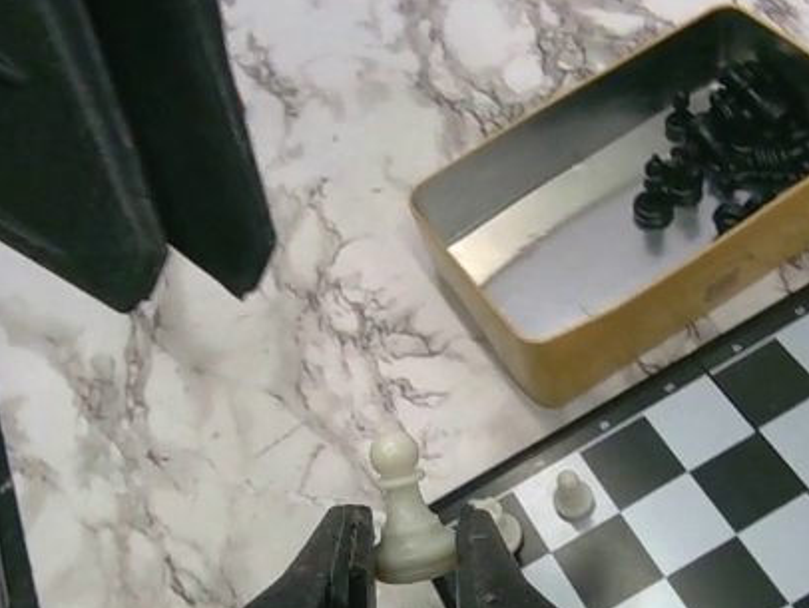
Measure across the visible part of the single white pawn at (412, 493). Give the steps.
True size ≈ 2.3 cm
Edges: (409, 438), (417, 581)
Apparent size = √((417 − 409)² + (581 − 438)²) = 143 px
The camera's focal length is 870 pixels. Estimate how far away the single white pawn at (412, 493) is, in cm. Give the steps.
Distance = focal length × true size / apparent size = 870 × 2.3 / 143 = 14.0 cm
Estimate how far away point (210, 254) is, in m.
0.162
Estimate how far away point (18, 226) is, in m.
0.136
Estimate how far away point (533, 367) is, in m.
0.365
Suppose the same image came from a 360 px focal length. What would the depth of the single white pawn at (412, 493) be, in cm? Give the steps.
Distance = focal length × true size / apparent size = 360 × 2.3 / 143 = 5.8 cm
